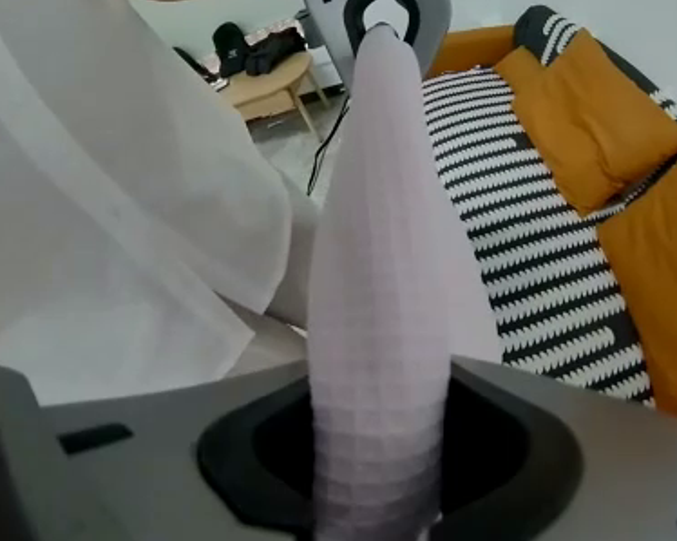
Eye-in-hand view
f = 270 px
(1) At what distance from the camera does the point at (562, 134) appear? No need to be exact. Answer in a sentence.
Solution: I'd say 49 centimetres.
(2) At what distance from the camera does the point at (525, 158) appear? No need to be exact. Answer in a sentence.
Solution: I'd say 60 centimetres.
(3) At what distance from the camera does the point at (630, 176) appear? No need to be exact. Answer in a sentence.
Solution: I'd say 37 centimetres.
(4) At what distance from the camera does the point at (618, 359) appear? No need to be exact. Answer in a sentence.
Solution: I'd say 37 centimetres.
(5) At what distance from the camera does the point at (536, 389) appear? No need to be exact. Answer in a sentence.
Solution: I'd say 6 centimetres.
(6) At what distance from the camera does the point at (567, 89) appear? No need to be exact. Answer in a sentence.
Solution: I'd say 45 centimetres.
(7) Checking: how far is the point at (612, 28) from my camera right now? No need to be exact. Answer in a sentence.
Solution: Its depth is about 34 centimetres.
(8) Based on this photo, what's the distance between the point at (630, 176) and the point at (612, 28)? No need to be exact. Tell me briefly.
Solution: Just about 49 centimetres.
